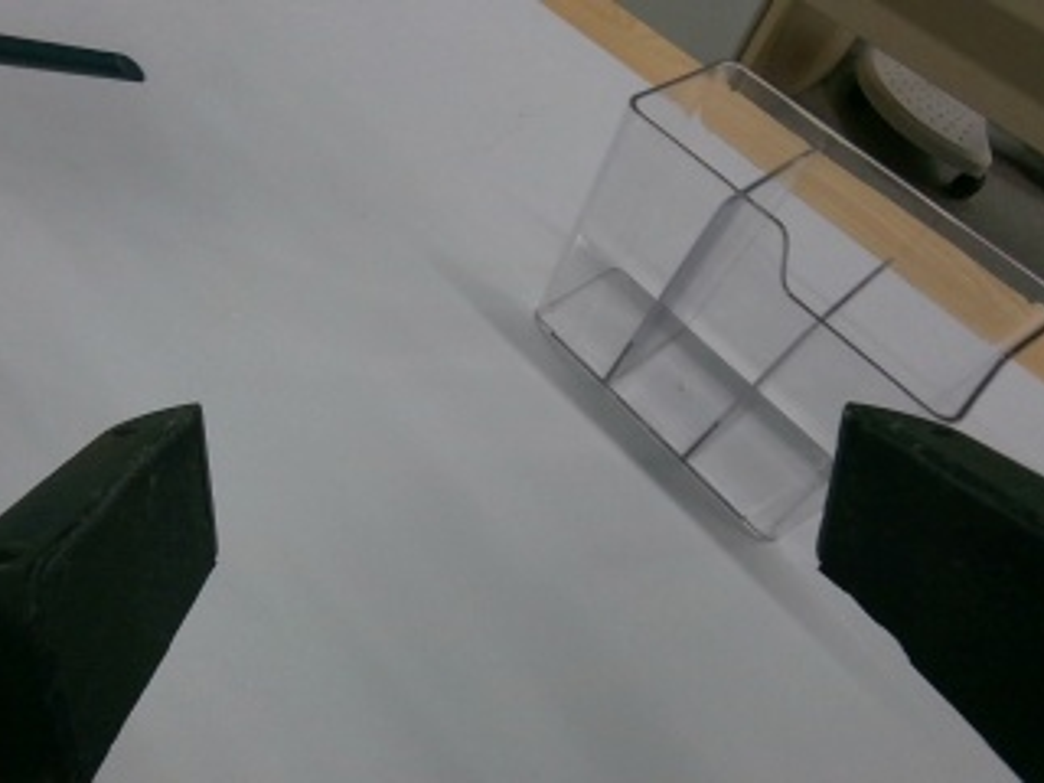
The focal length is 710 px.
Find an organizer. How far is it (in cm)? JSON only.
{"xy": [771, 291], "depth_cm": 20.3}
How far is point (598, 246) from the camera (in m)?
0.246
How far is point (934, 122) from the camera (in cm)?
145.8
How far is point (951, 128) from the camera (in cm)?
146.0
